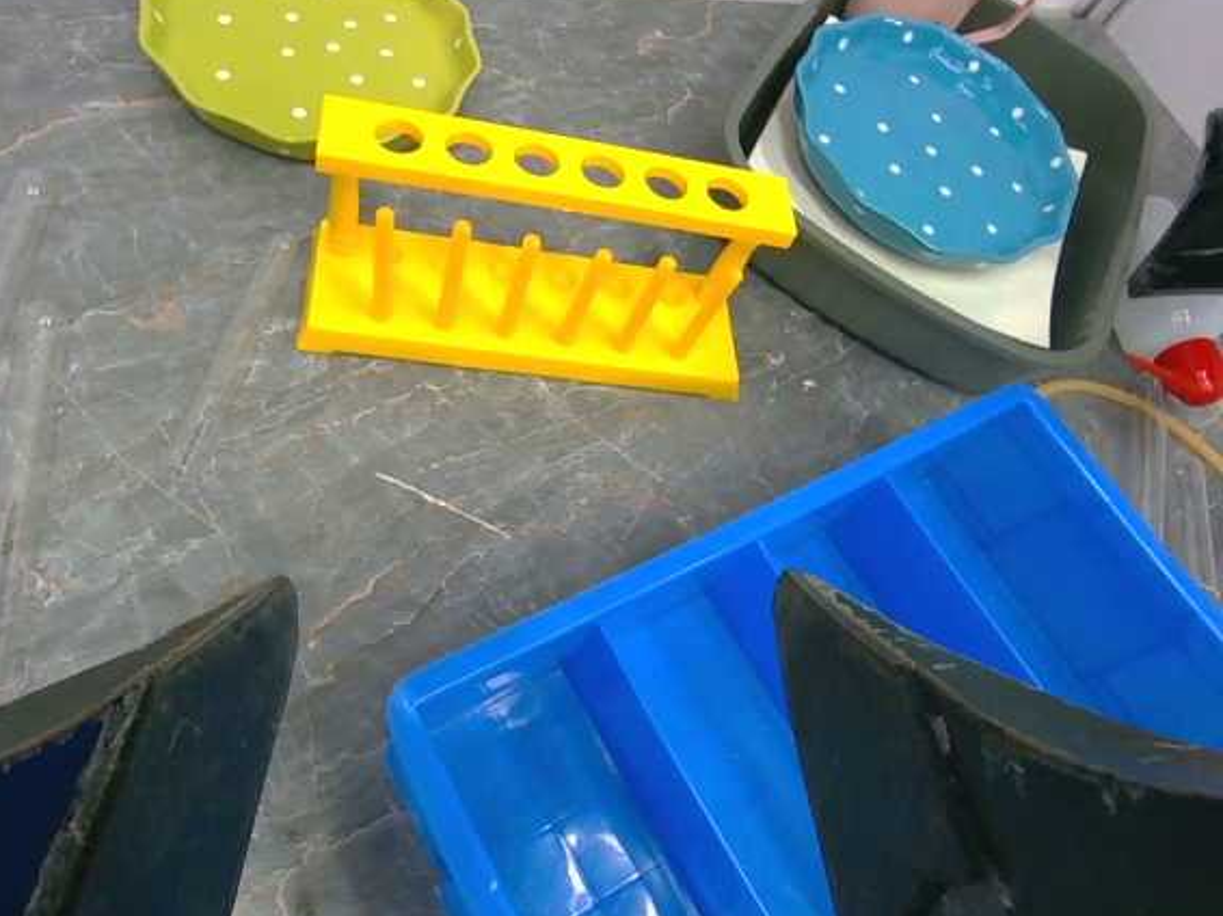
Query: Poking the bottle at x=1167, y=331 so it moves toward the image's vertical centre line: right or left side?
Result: right
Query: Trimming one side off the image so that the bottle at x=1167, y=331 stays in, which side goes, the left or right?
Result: left
